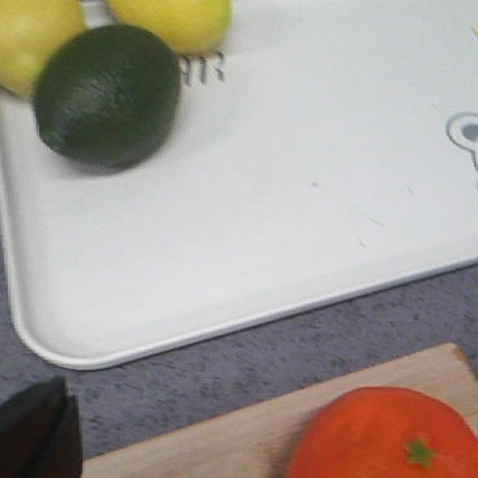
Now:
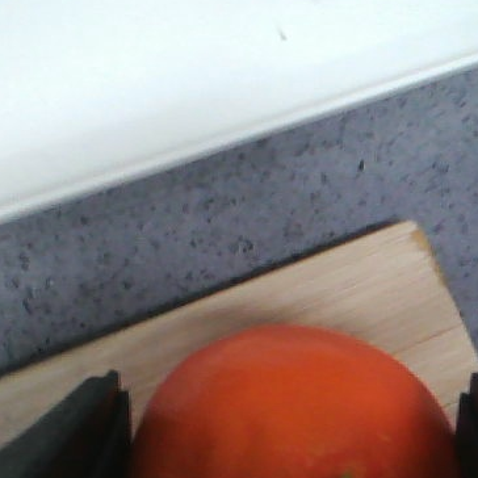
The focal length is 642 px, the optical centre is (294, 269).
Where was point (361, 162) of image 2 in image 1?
[416, 314]
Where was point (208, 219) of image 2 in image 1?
[316, 346]
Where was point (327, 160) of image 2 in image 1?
[393, 313]
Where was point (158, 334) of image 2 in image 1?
[289, 402]
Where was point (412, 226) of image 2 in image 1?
[454, 346]
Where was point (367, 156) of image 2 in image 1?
[420, 311]
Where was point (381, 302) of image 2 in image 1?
[435, 392]
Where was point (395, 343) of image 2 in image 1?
hidden
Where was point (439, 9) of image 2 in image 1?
[459, 227]
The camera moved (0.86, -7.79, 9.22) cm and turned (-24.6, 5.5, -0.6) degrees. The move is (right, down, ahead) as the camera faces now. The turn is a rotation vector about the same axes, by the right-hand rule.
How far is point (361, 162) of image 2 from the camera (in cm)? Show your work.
Match in image 1: (416, 314)
Lens distortion: small
With the camera's turn undone = (416, 314) rotated by (24.6, -5.5, 0.6) degrees = (359, 30)
Parallax in y = 30 − 162 = -132 px
Pixels from centre = 30 − 269 = -239 px
Depth = (focal length × move down − pixels from centre × move ahead) / parallax = (642 × (-7.79) − (-239) × 9.22) / (-132) = (-5001.18 − (-2203.58)) / (-132) = -2797.6 / (-132) = 21.2 cm
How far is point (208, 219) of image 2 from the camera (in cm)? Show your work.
Match in image 1: (316, 346)
Lens distortion: small
With the camera's turn undone = (316, 346) rotated by (24.6, -5.5, 0.6) degrees = (254, 63)
Parallax in y = 63 − 219 = -156 px
Pixels from centre = 63 − 269 = -206 px
Depth = (focal length × move down − pixels from centre × move ahead) / parallax = (642 × (-7.79) − (-206) × 9.22) / (-156) = (-5001.18 − (-1899.32)) / (-156) = -3101.86 / (-156) = 19.9 cm
